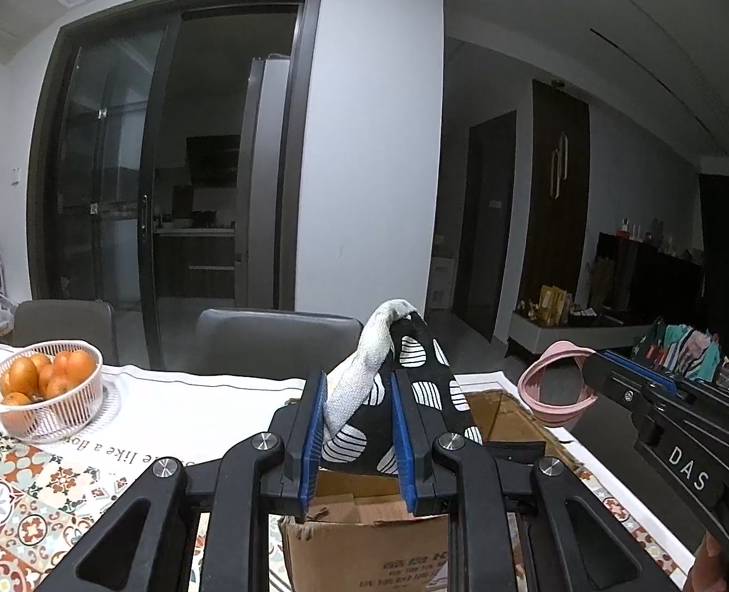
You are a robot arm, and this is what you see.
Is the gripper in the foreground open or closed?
Closed around a piece of fabric
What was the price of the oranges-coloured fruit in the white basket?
The photo does not show what the fruit cost, so I cannot tell.
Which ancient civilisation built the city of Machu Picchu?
Machu Picchu was built by the Inca civilisation.
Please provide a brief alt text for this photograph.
Gripper holding patterned fabric above a cardboard box
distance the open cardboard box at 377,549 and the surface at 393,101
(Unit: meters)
1.47m
